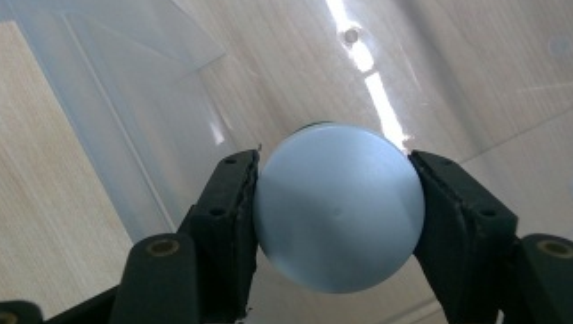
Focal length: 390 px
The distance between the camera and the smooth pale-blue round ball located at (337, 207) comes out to 3.3 inches.
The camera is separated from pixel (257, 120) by 6.8 inches.
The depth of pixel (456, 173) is 3.4 inches.
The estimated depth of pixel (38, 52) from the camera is 6.9 inches.
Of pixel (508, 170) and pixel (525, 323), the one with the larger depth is pixel (508, 170).
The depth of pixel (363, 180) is 3.3 inches.
